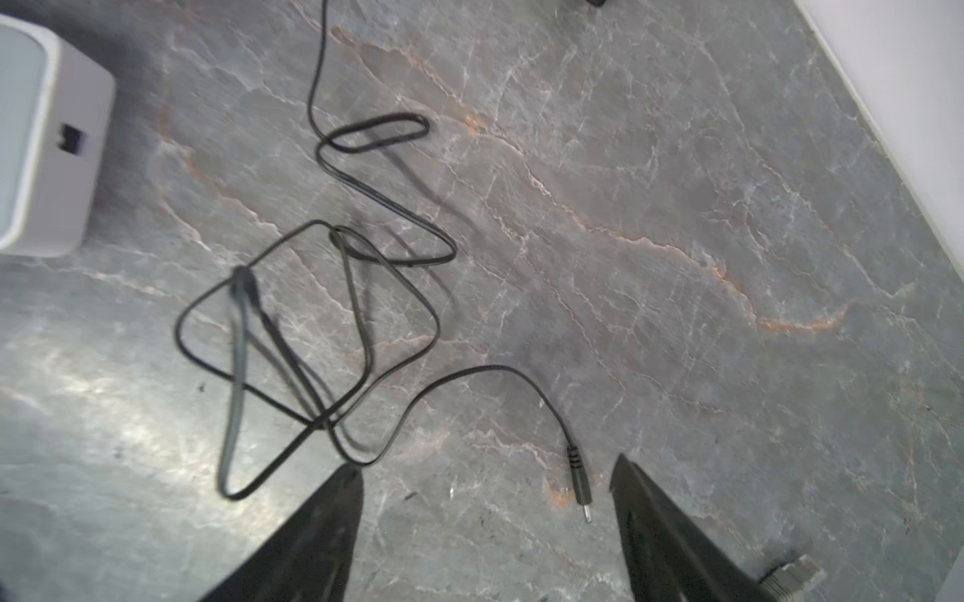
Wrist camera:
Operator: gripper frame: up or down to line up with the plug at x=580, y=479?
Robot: Down.
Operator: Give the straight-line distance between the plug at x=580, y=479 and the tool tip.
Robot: Approx. 0.102 m.
